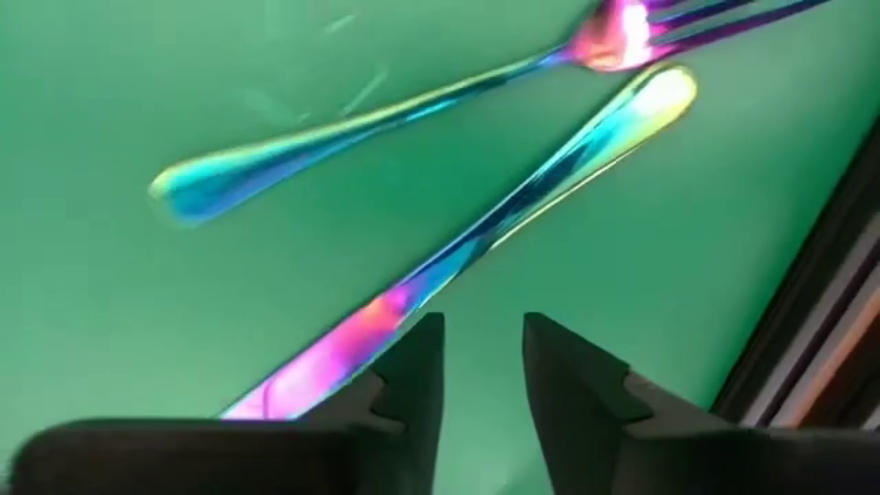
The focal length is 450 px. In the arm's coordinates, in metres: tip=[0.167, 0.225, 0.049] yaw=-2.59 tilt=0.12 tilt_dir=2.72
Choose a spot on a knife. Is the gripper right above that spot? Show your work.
Knife: at (468, 241)
Spot straight below the gripper: (462, 237)
Offset right in the picture ~ 0.003 m
Offset up in the picture ~ -0.002 m
Picture right, in the arm's axes = (cos(yaw), sin(yaw)) = (cos(-2.59), sin(-2.59)) = (-0.852, -0.524)
Picture up, in the arm's axes = (-sin(yaw), cos(yaw)) = (0.524, -0.852)
Move = offset right * picture right + offset up * picture up = 0.003 * (-0.852, -0.524) + (-0.002) * (0.524, -0.852) = (-0.004, 0.000) m
Goal = tip + move = (0.167, 0.225) + (-0.004, 0.000) = (0.163, 0.225) m
Distance to move = sqrt((-0.004)**2 + 0.000**2) = 0.004 m
Lined up (within 0.02 m)? 0.004 < 0.02, so yes
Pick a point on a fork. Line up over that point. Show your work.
Fork: at (371, 124)
Spot straight below the gripper: (462, 237)
Offset right in the picture ~ -0.029 m
Offset up in the picture ~ 0.039 m
Picture right, in the arm's axes = (cos(yaw), sin(yaw)) = (cos(-2.59), sin(-2.59)) = (-0.852, -0.524)
Picture up, in the arm's axes = (-sin(yaw), cos(yaw)) = (0.524, -0.852)
Move = offset right * picture right + offset up * picture up = -0.029 * (-0.852, -0.524) + 0.039 * (0.524, -0.852) = (0.045, -0.018) m
Goal = tip + move = (0.167, 0.225) + (0.045, -0.018) = (0.212, 0.207) m
Distance to move = sqrt(0.045**2 + (-0.018)**2) = 0.048 m
Lined up before the move (within 0.02 m)? 0.048 >= 0.02, so no
